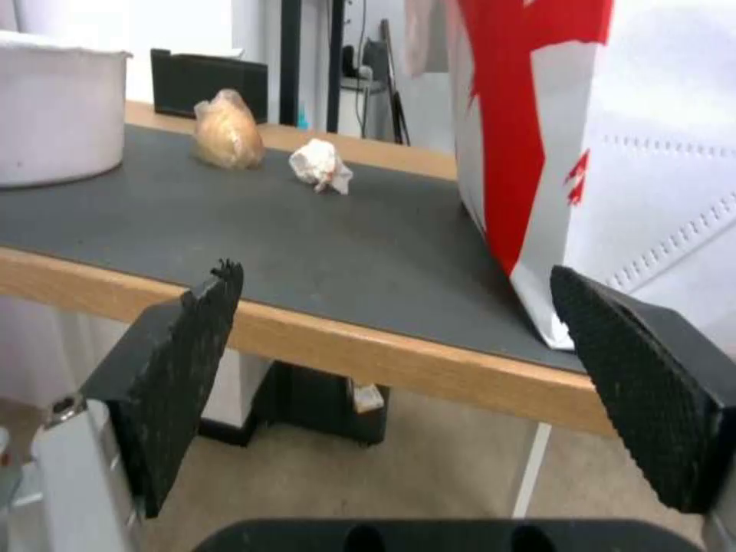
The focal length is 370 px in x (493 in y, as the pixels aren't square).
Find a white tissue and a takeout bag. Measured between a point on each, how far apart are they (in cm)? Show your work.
White tissue: at (318, 165), depth ≈ 43.9 cm
Takeout bag: at (594, 106), depth ≈ 19.6 cm
Gap across the image ≈ 18.1 cm
Depth gap = 43.9 − 19.6 = 24.3 cm
Distance = √(gap across the image² + depth gap²) = √(18.1² + 24.3²) = 30.3 cm
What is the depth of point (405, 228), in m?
0.374
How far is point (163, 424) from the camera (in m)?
0.082
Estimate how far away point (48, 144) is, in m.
0.335
